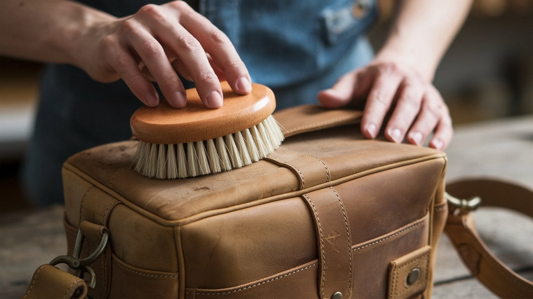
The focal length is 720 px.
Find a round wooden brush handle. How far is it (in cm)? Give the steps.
Location: (202, 116)
Opposite edges: (131, 131), (274, 102)
Apparent span = √((274 - 131)² + (131 - 102)²) = 146 px
True span ≈ 11.7 cm
Depth = focal length × true span / apparent span = 720 × 11.7 / 146 = 57.7 cm
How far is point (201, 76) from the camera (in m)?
0.608
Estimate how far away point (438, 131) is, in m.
0.752
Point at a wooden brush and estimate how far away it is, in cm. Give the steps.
Location: (206, 134)
Opposite edges: (137, 148), (275, 120)
Apparent span = √((275 - 137)² + (148 - 120)²) = 141 px
True span ≈ 11.5 cm
Depth = focal length × true span / apparent span = 720 × 11.5 / 141 = 58.7 cm
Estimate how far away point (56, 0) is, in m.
0.728
